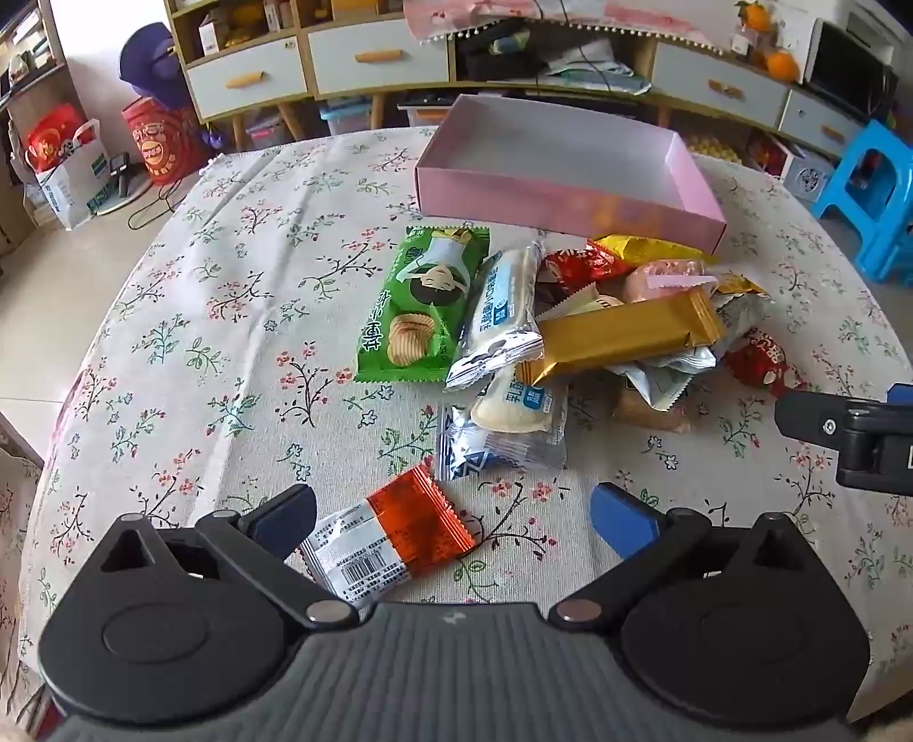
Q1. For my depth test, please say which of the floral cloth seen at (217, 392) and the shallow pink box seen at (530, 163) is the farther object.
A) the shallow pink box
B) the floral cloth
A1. A

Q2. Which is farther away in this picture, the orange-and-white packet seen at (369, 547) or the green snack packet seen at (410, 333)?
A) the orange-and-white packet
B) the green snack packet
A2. B

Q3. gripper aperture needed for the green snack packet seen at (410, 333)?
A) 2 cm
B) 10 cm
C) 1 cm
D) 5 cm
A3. D

